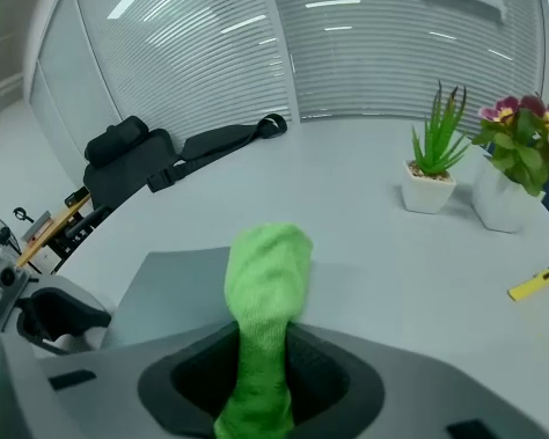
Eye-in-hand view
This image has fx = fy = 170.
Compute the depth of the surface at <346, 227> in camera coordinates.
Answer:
Approx. 177 millimeters
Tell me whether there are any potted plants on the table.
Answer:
Yes, there are.
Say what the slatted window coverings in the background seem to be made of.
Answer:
They seem to be made of thin metal or plastic slats.
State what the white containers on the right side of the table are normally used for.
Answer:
They are normally used for holding plants.
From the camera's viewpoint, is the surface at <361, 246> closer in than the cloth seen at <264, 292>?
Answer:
No
